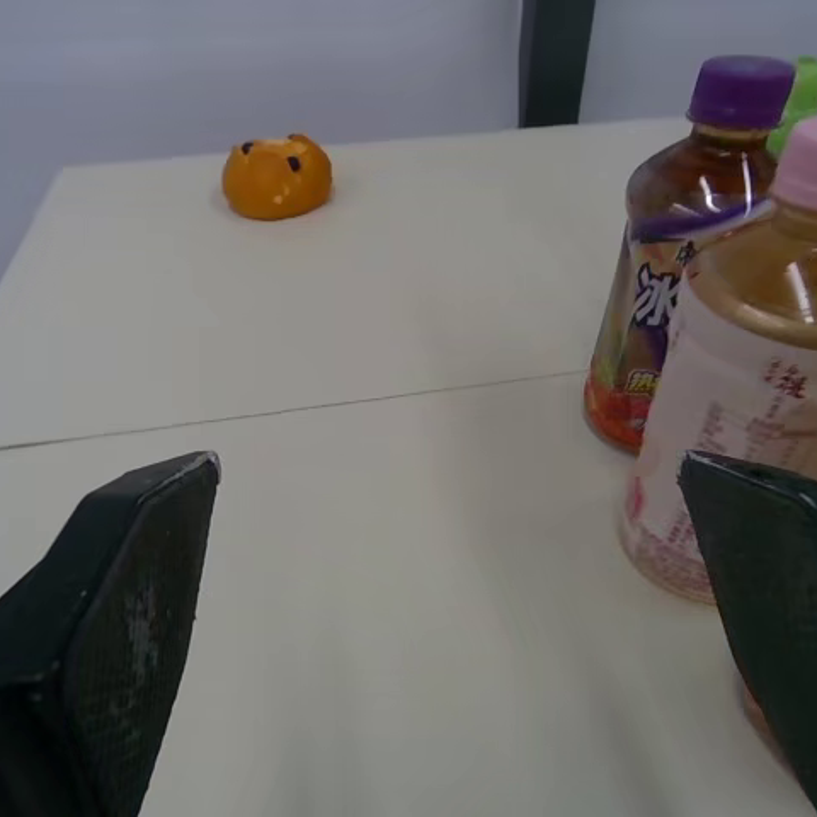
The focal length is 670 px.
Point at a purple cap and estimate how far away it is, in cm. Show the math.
Location: (742, 92)
Endpoints: (696, 84), (787, 99)
Span in the image = √((787 − 696)² + (99 − 84)²) = 92 px
True span ≈ 2.8 cm
Distance from the camera = focal length × true span ÷ span in the image = 670 × 2.8 ÷ 92 = 20.4 cm
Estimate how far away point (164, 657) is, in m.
0.077
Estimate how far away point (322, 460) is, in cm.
30.1
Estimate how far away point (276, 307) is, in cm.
40.4
